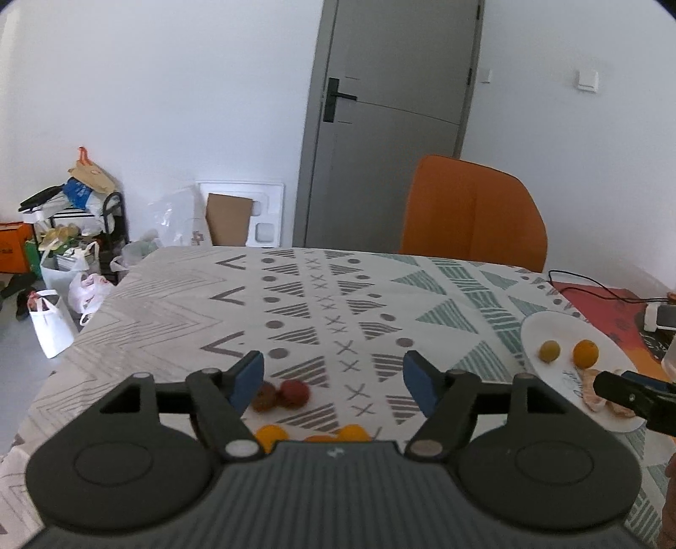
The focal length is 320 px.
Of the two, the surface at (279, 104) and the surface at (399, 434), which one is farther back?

The surface at (279, 104)

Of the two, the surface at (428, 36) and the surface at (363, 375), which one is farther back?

The surface at (428, 36)

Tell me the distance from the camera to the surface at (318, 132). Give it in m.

Around 1.46 m

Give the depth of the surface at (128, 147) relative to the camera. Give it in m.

Around 1.30 m

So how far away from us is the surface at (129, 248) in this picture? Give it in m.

Around 1.36 m

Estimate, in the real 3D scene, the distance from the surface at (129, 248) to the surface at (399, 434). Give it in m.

Around 1.61 m

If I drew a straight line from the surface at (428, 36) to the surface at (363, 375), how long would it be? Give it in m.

Around 1.76 m

